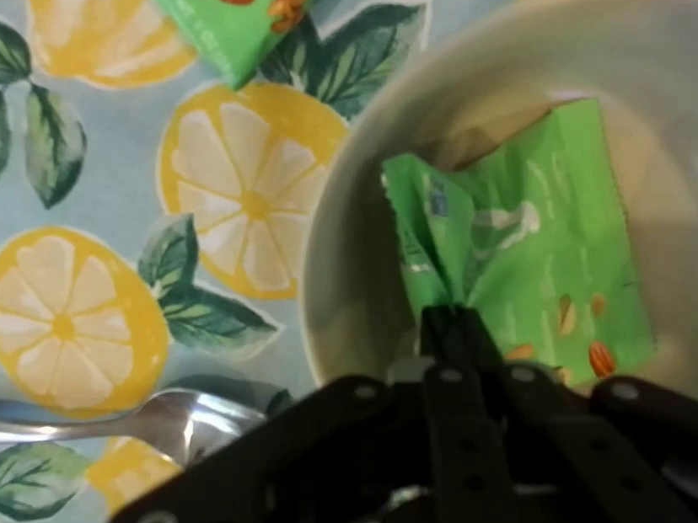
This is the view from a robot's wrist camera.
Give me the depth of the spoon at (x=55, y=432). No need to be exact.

The camera is separated from the spoon at (x=55, y=432) by 26 cm.

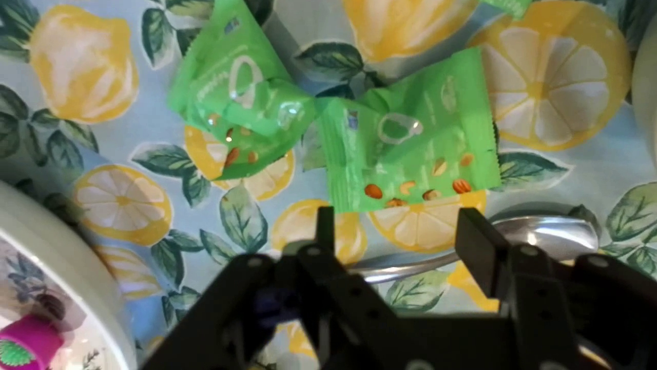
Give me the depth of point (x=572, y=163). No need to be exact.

The camera is separated from point (x=572, y=163) by 21 cm.

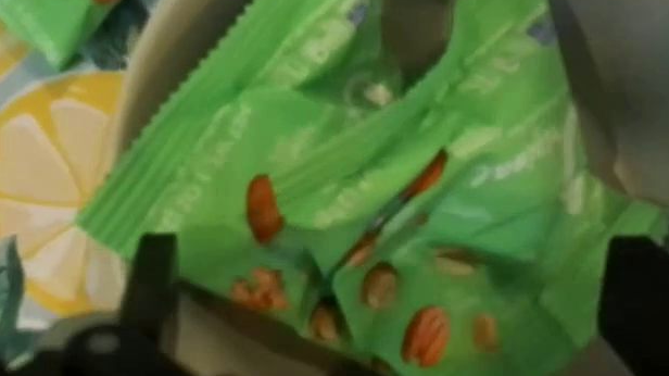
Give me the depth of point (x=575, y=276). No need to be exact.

The camera is separated from point (x=575, y=276) by 19 cm.

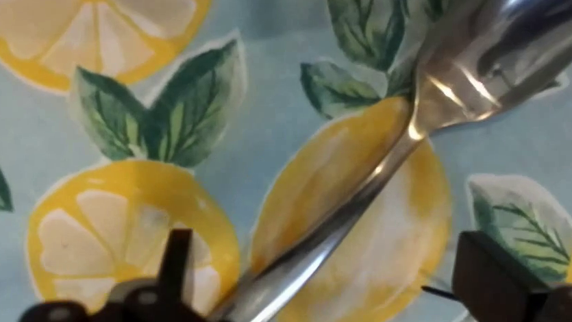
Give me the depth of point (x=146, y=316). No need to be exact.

The camera is separated from point (x=146, y=316) by 10 cm.

